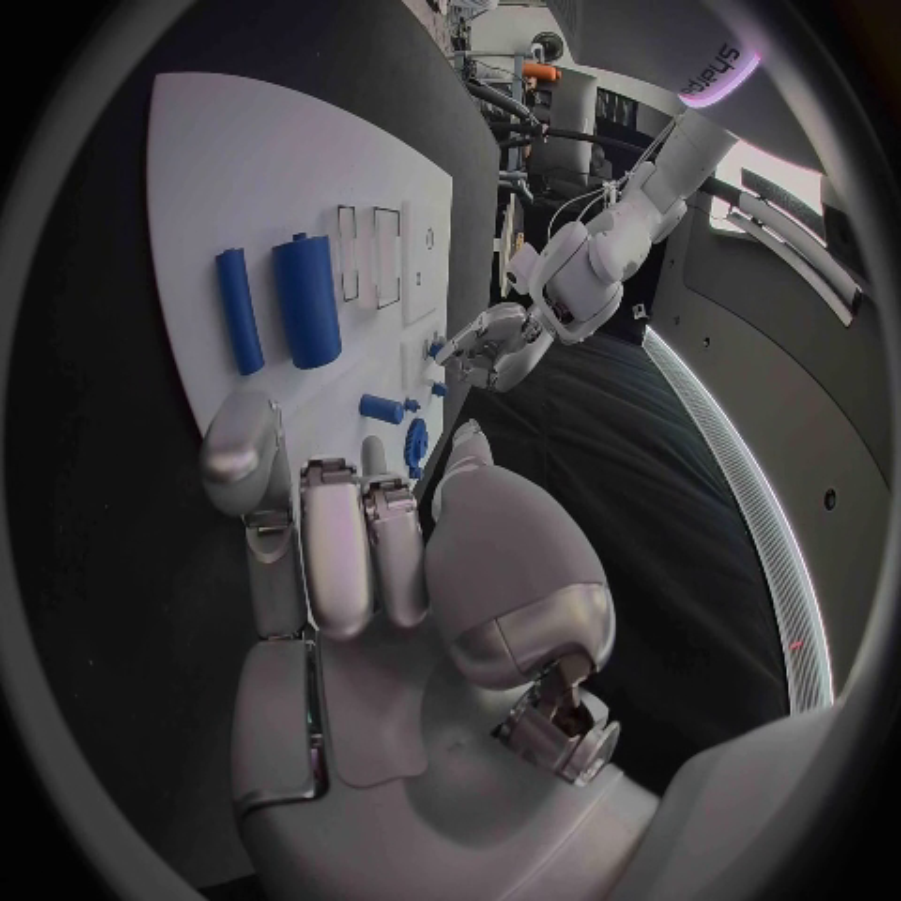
1. For moving the thick cylinder to the blue gear, state the direction in the image: up or down.
Down.
2. In comparison to the thick cylinder, how is the blue gear placed relative to the camera: closer or farther?
Farther.
